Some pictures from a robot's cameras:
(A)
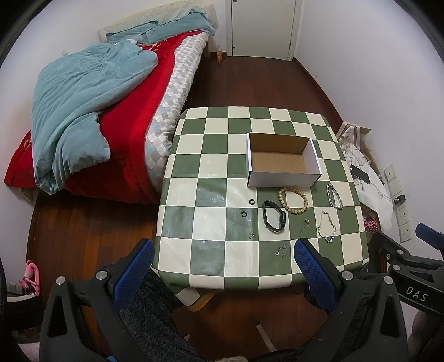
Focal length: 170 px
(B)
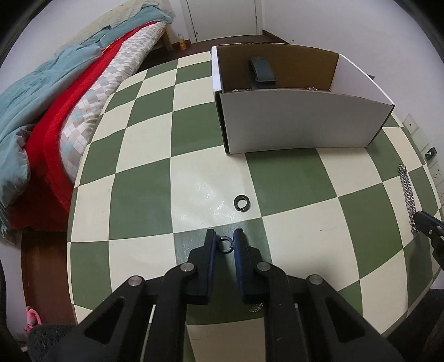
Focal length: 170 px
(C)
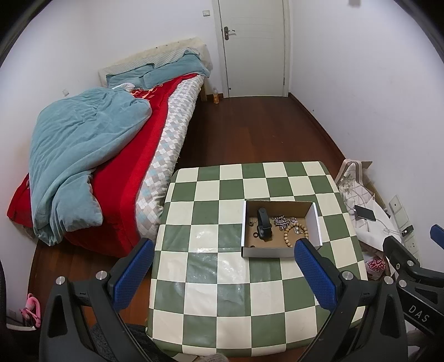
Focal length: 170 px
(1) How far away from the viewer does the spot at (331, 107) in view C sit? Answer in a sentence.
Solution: Seen from the camera, the spot at (331, 107) in view C lies at a depth of 115.5 cm.
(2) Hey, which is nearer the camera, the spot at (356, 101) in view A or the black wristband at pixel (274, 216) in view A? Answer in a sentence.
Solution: For the spot at (356, 101) in view A versus the black wristband at pixel (274, 216) in view A, closer to the camera is the black wristband at pixel (274, 216) in view A.
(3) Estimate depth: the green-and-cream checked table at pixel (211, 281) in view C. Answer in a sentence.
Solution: The picture puts the green-and-cream checked table at pixel (211, 281) in view C at a depth of 35.3 cm.
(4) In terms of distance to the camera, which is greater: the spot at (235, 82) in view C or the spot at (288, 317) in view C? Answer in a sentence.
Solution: Of the spot at (235, 82) in view C and the spot at (288, 317) in view C, the one farther from the camera is the spot at (235, 82) in view C.
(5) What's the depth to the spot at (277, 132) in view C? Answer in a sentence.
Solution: Along the camera's viewing axis, the spot at (277, 132) in view C is 149.5 cm out.
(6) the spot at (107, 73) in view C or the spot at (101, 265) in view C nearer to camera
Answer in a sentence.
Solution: Looking at the spot at (107, 73) in view C and the spot at (101, 265) in view C, what sits nearer the lens is the spot at (101, 265) in view C.
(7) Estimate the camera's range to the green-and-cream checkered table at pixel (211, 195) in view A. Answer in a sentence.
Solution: The picture puts the green-and-cream checkered table at pixel (211, 195) in view A at a depth of 42.0 cm.
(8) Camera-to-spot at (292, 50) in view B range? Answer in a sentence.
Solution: Looking through the camera, the spot at (292, 50) in view B is about 15.1 cm away.
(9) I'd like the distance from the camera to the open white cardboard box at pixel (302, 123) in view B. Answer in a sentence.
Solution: The distance between the camera and the open white cardboard box at pixel (302, 123) in view B comes out to 12.4 cm.
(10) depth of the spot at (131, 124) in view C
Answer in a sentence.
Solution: The spot at (131, 124) in view C is at a depth of 69.0 cm.
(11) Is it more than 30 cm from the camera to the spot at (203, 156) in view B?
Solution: no
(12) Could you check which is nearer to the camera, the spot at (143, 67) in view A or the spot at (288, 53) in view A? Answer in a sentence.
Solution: The nearer to the camera, of the spot at (143, 67) in view A and the spot at (288, 53) in view A, is the spot at (143, 67) in view A.
